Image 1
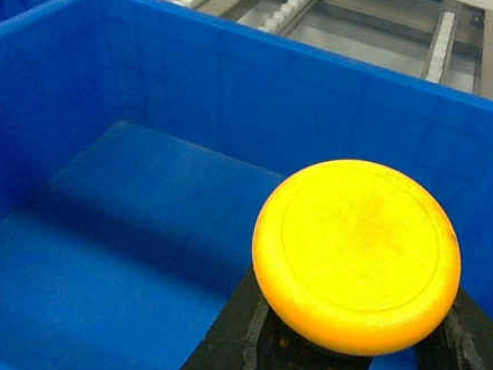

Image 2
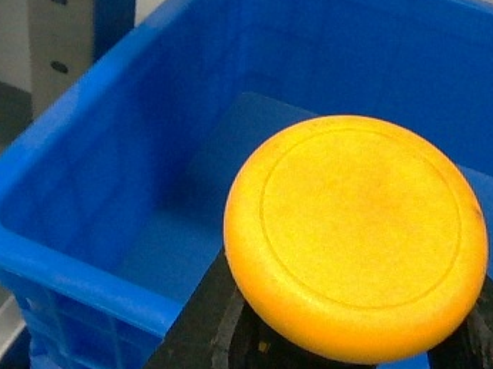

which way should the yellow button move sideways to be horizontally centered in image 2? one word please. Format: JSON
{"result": "left"}

